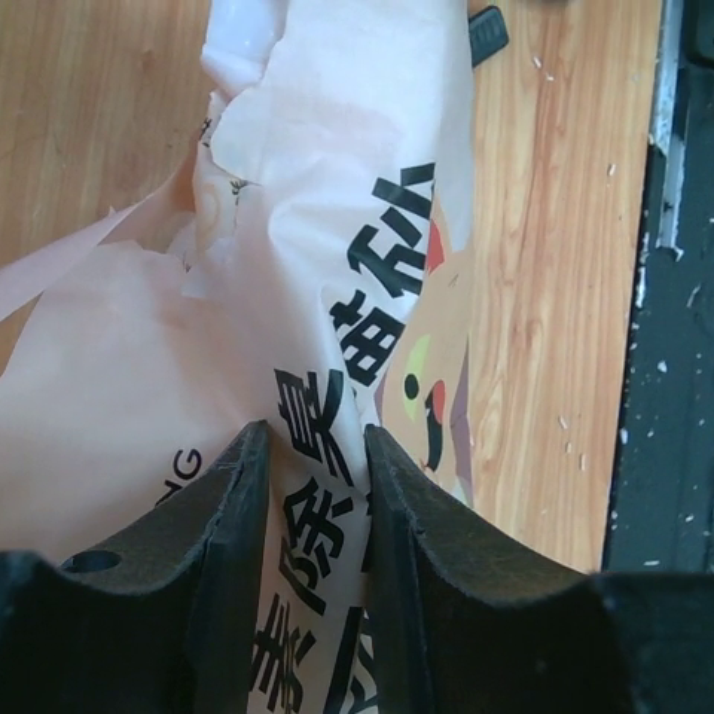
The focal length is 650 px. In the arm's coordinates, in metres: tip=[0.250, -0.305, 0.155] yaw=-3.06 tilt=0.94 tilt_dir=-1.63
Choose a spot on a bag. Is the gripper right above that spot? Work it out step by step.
Bag: at (259, 298)
Going straight down, the gripper lands at: (314, 438)
Offset right in the picture ~ -0.016 m
Offset up in the picture ~ 0.028 m
Picture right, in the arm's axes = (cos(yaw), sin(yaw)) = (cos(-3.06), sin(-3.06)) = (-0.997, -0.082)
Picture up, in the arm's axes = (-sin(yaw), cos(yaw)) = (0.082, -0.997)
Move = offset right * picture right + offset up * picture up = -0.016 * (-0.997, -0.082) + 0.028 * (0.082, -0.997) = (0.018, -0.027) m
Goal = tip + move = (0.250, -0.305) + (0.018, -0.027) = (0.268, -0.332) m
Distance to move = sqrt(0.018**2 + (-0.027)**2) = 0.032 m
Lined up (within 0.02 m)? 0.032 >= 0.02, so no
